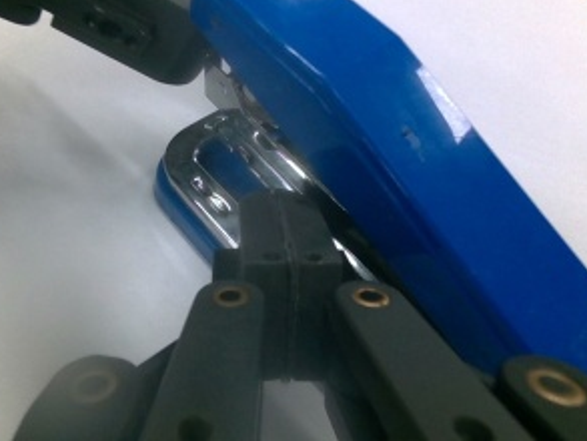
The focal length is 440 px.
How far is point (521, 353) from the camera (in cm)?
6.7
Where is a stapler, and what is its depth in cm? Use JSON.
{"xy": [409, 235], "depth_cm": 7.7}
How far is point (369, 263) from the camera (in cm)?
8.4
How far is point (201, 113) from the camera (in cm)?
16.0
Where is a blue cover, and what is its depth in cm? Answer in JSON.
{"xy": [507, 293], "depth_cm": 7.2}
